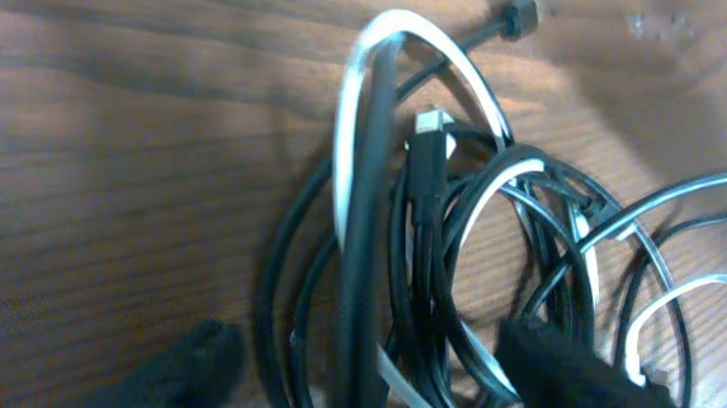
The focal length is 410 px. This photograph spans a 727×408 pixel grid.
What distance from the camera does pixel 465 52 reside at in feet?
0.519

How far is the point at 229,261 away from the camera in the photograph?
108 millimetres

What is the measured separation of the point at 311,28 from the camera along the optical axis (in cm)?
13.2

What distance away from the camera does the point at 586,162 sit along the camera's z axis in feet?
0.624

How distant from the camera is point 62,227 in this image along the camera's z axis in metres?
0.093

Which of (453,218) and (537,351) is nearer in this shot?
(537,351)

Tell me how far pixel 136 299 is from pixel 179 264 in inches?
0.48

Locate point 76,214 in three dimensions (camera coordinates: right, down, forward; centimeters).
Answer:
(-6.5, 0.2, 9.4)

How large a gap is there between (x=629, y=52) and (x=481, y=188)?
17.1 centimetres

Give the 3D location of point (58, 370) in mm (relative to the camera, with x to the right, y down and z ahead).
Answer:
(-65, 35, 88)

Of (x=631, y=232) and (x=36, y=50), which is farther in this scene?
(x=631, y=232)

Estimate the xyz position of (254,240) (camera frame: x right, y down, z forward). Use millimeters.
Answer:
(-29, 10, 112)

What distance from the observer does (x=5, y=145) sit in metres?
0.091

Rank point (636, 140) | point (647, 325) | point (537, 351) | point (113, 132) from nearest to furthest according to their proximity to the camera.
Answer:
1. point (537, 351)
2. point (113, 132)
3. point (647, 325)
4. point (636, 140)

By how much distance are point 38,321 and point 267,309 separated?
4.9cm

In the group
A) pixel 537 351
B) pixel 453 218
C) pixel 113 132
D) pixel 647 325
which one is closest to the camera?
pixel 537 351

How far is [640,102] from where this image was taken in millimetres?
224

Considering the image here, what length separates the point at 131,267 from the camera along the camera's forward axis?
3.84 inches

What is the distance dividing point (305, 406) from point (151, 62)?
9.8 centimetres

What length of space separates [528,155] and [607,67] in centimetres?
10.6

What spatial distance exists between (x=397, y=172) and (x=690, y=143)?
22.0 cm

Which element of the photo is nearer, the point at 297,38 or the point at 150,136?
the point at 150,136

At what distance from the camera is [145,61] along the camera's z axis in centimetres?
10.7
